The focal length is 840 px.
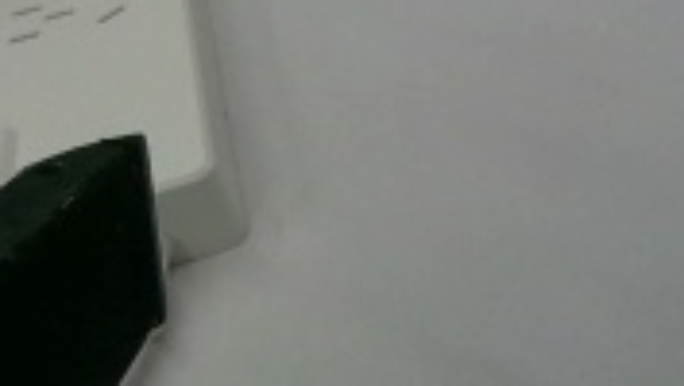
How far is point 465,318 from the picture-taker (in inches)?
6.85

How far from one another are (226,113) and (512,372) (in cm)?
10.6

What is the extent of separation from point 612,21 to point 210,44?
0.112 metres

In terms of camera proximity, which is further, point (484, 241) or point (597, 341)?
point (484, 241)

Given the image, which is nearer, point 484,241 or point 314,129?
point 484,241

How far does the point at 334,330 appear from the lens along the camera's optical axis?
18.0cm

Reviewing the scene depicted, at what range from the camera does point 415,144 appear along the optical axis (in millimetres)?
210

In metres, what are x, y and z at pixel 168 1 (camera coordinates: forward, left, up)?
(0.229, 0.046, 0.051)

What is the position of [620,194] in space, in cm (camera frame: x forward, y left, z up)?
(18.5, -6.3, -0.1)

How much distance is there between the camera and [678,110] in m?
0.198

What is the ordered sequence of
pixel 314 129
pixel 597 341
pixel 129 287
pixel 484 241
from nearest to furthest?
pixel 129 287 < pixel 597 341 < pixel 484 241 < pixel 314 129

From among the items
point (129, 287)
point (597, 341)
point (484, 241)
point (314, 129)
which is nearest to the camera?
point (129, 287)

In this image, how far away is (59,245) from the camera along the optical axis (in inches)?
3.22

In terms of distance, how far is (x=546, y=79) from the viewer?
0.704 ft

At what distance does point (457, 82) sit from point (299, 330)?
0.263ft

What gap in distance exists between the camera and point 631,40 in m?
0.218

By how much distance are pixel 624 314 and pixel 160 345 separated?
0.096 m

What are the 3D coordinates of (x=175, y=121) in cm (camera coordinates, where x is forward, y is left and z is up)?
(19.7, 3.7, 1.7)

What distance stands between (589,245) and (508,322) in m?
0.026

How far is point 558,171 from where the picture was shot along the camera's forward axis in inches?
7.63

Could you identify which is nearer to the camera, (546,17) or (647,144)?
(647,144)

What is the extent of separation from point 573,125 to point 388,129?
47mm

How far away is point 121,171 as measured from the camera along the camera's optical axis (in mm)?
91
